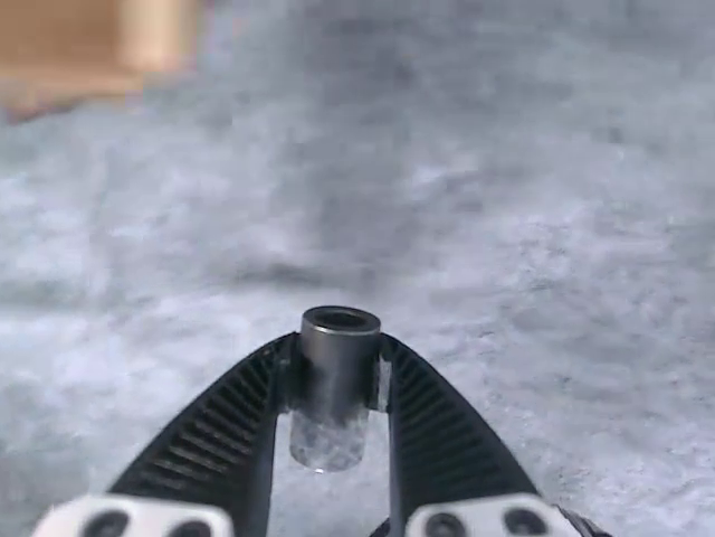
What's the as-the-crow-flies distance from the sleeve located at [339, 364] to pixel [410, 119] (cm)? 6 centimeters
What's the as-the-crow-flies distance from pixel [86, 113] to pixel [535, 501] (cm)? 12 centimeters
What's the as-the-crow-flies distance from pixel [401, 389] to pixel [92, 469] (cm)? 16 centimeters
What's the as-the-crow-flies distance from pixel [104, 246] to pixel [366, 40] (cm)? 9 centimeters
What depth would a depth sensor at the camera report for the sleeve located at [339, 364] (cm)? 11 centimeters
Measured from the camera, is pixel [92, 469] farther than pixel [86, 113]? yes
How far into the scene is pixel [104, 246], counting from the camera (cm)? 14 centimeters
